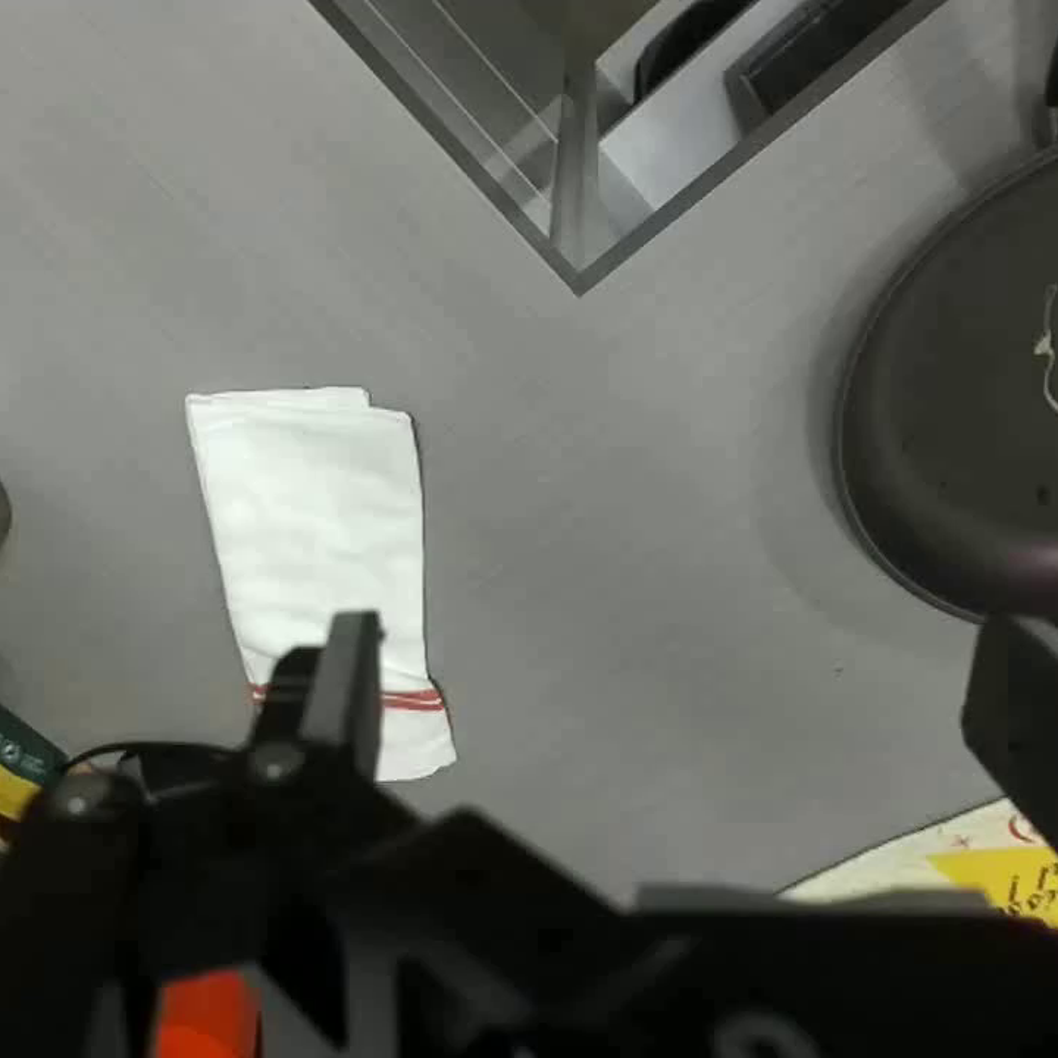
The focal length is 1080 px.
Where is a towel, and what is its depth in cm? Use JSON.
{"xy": [307, 465], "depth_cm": 73.2}
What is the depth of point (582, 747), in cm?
85.4
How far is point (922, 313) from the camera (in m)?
0.627
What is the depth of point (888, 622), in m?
0.755
